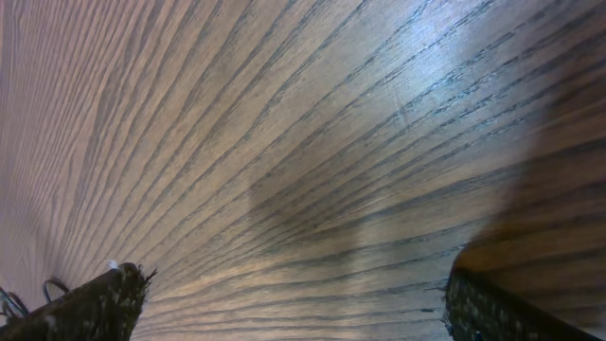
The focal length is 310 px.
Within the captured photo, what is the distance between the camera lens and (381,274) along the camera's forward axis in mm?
111

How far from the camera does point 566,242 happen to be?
0.254 feet

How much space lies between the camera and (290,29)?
0.327 ft

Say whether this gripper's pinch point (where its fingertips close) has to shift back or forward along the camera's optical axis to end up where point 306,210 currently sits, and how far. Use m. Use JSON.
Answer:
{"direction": "forward", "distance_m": 0.025}

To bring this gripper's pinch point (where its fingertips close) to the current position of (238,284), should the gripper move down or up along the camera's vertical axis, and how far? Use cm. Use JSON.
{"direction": "down", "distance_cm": 2.5}

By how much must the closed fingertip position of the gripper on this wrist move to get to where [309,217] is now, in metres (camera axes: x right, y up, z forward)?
(0.004, 0.016, 0.026)

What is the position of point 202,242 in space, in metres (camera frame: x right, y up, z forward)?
(-0.053, -0.039, 0.165)

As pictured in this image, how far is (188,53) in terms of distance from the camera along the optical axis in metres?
0.127

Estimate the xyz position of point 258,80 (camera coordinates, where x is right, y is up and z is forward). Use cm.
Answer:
(-1.5, 3.2, 11.3)

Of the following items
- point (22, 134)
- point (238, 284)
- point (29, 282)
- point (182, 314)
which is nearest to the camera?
point (238, 284)

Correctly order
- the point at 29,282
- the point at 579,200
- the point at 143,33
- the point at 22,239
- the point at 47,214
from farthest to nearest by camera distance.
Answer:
the point at 29,282 > the point at 22,239 > the point at 47,214 > the point at 143,33 > the point at 579,200

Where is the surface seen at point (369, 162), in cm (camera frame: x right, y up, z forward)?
(2.2, 0.2, 9.9)

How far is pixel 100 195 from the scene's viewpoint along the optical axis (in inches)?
8.53

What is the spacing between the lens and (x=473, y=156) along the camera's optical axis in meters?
0.083

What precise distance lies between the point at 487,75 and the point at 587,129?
2.4 centimetres

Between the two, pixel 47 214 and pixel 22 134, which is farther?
pixel 47 214

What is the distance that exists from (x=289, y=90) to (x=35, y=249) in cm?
42.2

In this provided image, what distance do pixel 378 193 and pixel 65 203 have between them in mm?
275

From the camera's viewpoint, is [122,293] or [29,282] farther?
[29,282]

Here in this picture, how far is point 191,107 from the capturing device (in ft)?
0.448

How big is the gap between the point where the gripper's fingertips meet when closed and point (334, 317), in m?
0.047

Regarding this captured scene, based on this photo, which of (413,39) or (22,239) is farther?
(22,239)

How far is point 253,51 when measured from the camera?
11.0 centimetres

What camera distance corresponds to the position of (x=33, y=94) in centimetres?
22.4

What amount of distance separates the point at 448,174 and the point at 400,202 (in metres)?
0.017

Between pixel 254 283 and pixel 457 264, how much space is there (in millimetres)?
96

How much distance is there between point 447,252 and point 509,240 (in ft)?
0.057
